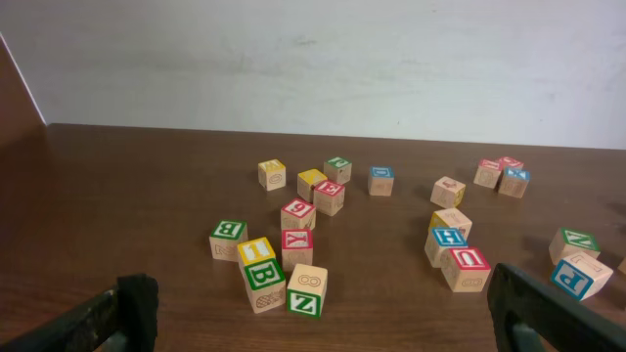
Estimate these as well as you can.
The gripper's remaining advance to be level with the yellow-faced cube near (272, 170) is 32.6 centimeters.
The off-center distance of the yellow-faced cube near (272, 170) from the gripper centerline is 5.6 centimeters left.
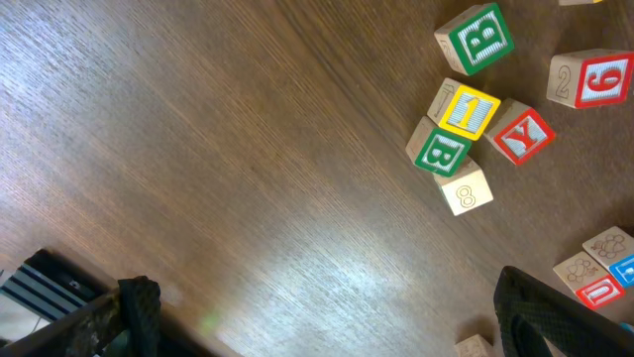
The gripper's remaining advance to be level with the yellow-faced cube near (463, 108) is 13.6 centimeters.
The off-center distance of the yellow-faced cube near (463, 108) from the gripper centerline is 9.5 centimeters right.
